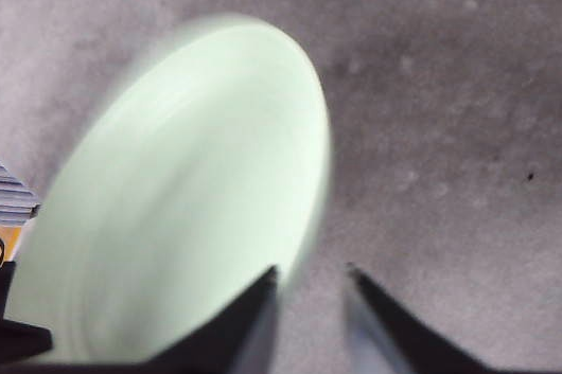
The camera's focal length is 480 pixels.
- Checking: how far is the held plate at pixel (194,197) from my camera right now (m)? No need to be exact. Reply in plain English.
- Measured from the camera, the held plate at pixel (194,197) is 0.26 metres away.
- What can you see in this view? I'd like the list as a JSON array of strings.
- ["pale green plate", "mottled grey surface", "dark gripper fingertips", "striped object with an orange part at the left edge", "black object at the lower left", "small dark speck"]
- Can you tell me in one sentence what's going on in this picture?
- A blurry, pale green plate is seen tilted above a mottled grey surface, with the dark tips of a gripper at the bottom edge.
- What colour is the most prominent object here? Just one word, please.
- Green
